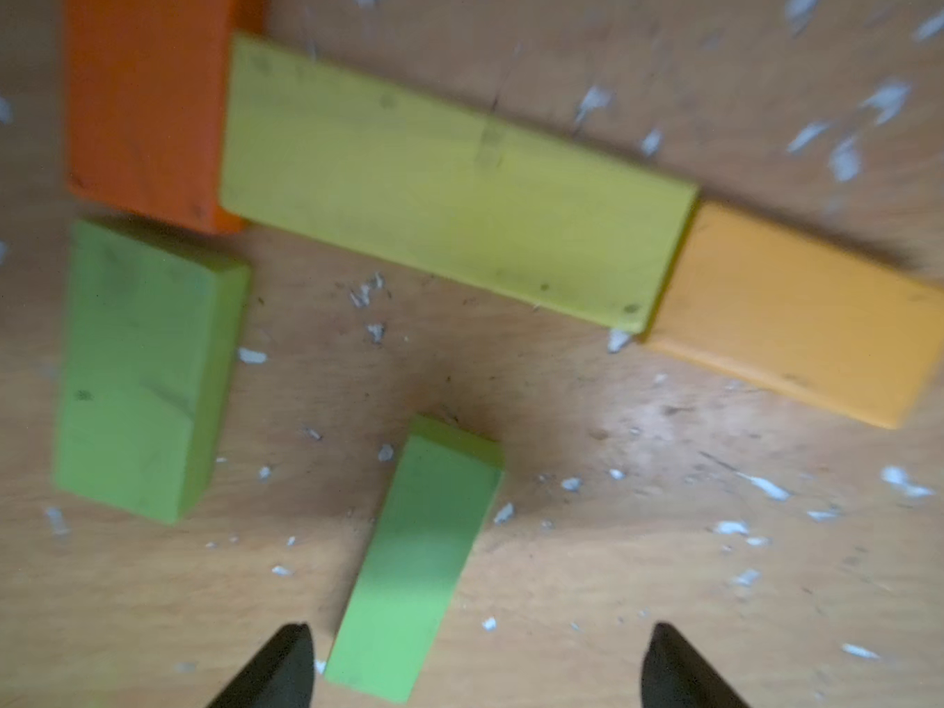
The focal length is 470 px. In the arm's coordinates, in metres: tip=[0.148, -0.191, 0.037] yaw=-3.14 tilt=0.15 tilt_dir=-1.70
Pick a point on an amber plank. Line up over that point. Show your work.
Amber plank: pixel (809, 314)
Where the gripper would land: (464, 569)
Gap right in the image ≈ 0.070 m
Gap up in the image ≈ 0.061 m
Image right, in the arm's axes = (cos(yaw), sin(yaw)) = (cos(-3.14), sin(-3.14)) = (-1.000, -0.002)
Image up, in the arm's axes = (-sin(yaw), cos(yaw)) = (0.002, -1.000)
Move = gap right × image right + gap up × image up = 0.070 × (-1.000, -0.002) + 0.061 × (0.002, -1.000) = (-0.070, -0.061) m
Goal = tip + move = (0.148, -0.191) + (-0.070, -0.061) = (0.078, -0.252) m
Length of the move = √((-0.070)² + (-0.061)²) = 0.093 m
Already lined up (within 0.02 m)? 0.093 ≥ 0.02, so no
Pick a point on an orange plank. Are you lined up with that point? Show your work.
Orange plank: pixel (143, 90)
Where the gripper would land: (464, 569)
Gap right in the image ≈ -0.057 m
Gap up in the image ≈ 0.098 m
Image right, in the arm's axes = (cos(yaw), sin(yaw)) = (cos(-3.14), sin(-3.14)) = (-1.000, -0.002)
Image up, in the arm's axes = (-sin(yaw), cos(yaw)) = (0.002, -1.000)
Move = gap right × image right + gap up × image up = -0.057 × (-1.000, -0.002) + 0.098 × (0.002, -1.000) = (0.057, -0.098) m
Goal = tip + move = (0.148, -0.191) + (0.057, -0.098) = (0.205, -0.289) m
Length of the move = √(0.057² + (-0.098)²) = 0.113 m
Lined up (within 0.02 m)? 0.113 ≥ 0.02, so no
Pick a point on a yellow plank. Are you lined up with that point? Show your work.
Yellow plank: pixel (446, 186)
Where the gripper would land: (464, 569)
Gap right in the image ≈ -0.003 m
Gap up in the image ≈ 0.083 m
Image right, in the arm's axes = (cos(yaw), sin(yaw)) = (cos(-3.14), sin(-3.14)) = (-1.000, -0.002)
Image up, in the arm's axes = (-sin(yaw), cos(yaw)) = (0.002, -1.000)
Move = gap right × image right + gap up × image up = -0.003 × (-1.000, -0.002) + 0.083 × (0.002, -1.000) = (0.003, -0.083) m
Goal = tip + move = (0.148, -0.191) + (0.003, -0.083) = (0.151, -0.274) m
Length of the move = √(0.003² + (-0.083)²) = 0.083 m
Lined up (within 0.02 m)? 0.083 ≥ 0.02, so no
